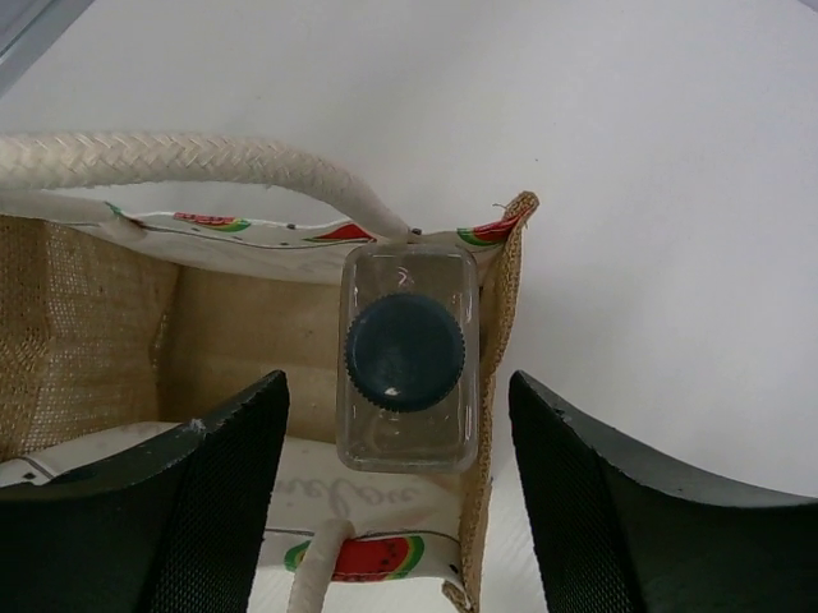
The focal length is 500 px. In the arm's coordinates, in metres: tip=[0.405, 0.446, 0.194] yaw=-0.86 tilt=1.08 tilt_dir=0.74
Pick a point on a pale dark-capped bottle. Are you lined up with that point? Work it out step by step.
Pale dark-capped bottle: at (407, 358)
Going straight down, the gripper lands at: (396, 378)
Gap right in the picture ≈ 0.003 m
Gap up in the picture ≈ 0.005 m
Picture right, in the arm's axes = (cos(yaw), sin(yaw)) = (cos(-0.86), sin(-0.86)) = (0.652, -0.758)
Picture up, in the arm's axes = (-sin(yaw), cos(yaw)) = (0.758, 0.652)
Move = gap right × picture right + gap up × picture up = 0.003 × (0.652, -0.758) + 0.005 × (0.758, 0.652) = (0.006, 0.001) m
New position = tip + move = (0.405, 0.446) + (0.006, 0.001) = (0.411, 0.447) m
Length of the move = √(0.006² + 0.001²) = 0.006 m
Lined up (within 0.02 m)? 0.006 < 0.02, so yes
